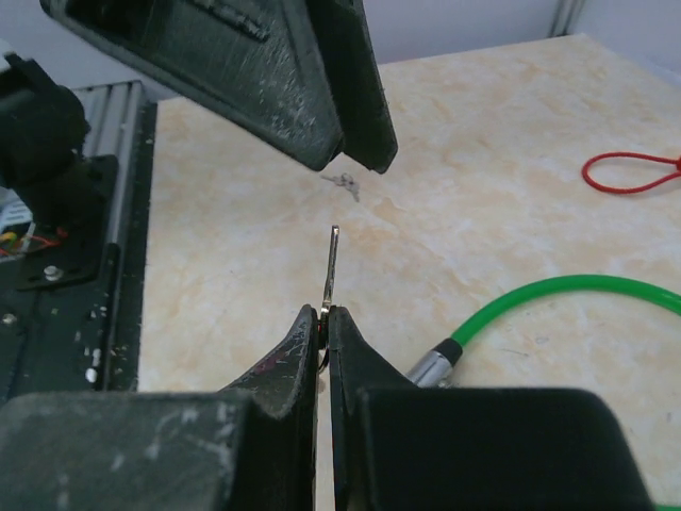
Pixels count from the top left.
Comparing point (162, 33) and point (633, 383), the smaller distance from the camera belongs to point (162, 33).
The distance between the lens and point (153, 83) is 0.647 m.
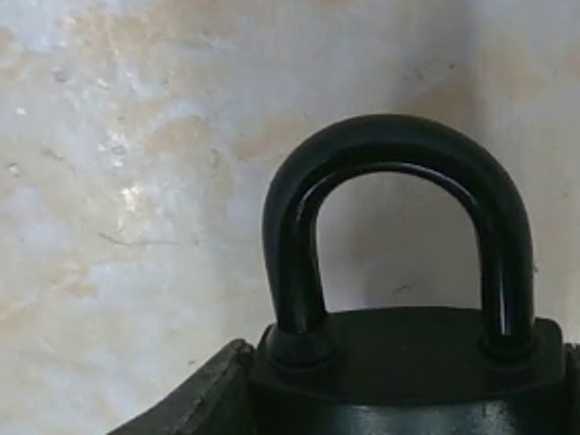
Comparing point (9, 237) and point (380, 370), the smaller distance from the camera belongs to point (380, 370).
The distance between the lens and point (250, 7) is 0.149 m.
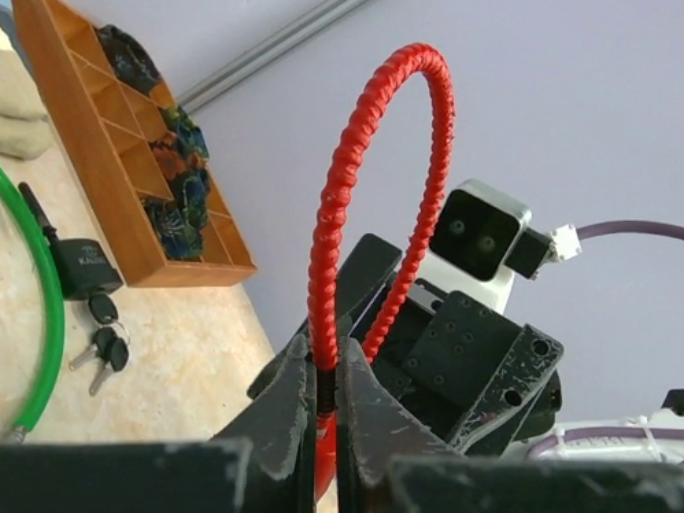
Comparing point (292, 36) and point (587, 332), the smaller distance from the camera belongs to point (587, 332).
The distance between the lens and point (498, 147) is 0.819 m.
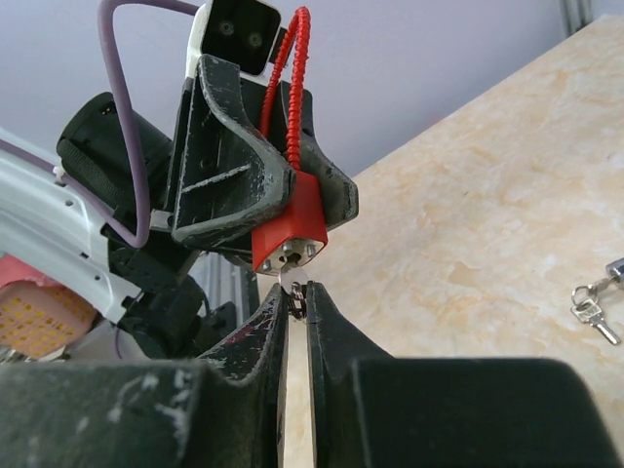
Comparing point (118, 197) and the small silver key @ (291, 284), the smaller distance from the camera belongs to the small silver key @ (291, 284).
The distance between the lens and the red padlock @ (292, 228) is 0.123 m.
